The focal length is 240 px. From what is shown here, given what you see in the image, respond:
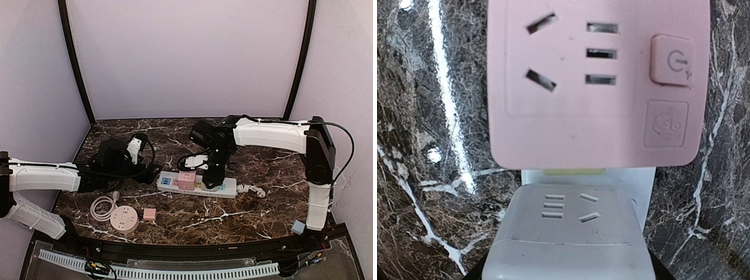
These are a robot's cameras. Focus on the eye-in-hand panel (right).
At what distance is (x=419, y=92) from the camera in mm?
134

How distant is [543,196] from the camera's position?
0.096m

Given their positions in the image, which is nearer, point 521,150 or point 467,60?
point 521,150

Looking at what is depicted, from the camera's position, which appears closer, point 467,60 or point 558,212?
point 558,212

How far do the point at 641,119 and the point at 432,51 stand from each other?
0.136 m

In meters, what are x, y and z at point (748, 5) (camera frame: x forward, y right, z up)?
(0.128, 0.150, 0.110)

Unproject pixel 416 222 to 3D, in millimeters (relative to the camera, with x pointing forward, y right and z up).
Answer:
(163, -124, -69)

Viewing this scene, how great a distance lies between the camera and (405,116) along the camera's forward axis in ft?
0.452

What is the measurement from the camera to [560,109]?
0.180 feet

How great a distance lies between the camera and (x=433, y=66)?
13.0 cm

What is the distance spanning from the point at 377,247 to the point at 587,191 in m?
0.229

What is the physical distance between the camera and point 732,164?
0.169m

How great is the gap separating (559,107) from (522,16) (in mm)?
23

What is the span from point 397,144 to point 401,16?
91mm

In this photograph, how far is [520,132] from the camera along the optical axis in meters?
0.056

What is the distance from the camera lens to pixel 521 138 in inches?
2.21

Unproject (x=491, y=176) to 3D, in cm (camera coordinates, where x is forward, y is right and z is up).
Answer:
(15.5, -4.9, -2.5)

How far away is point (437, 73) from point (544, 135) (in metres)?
0.115

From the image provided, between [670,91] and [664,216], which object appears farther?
[664,216]

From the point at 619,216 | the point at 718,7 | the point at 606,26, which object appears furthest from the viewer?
the point at 718,7

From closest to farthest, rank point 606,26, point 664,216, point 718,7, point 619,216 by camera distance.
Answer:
point 606,26 < point 619,216 < point 718,7 < point 664,216

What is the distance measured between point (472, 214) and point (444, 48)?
0.119m

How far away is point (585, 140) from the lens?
0.057 metres
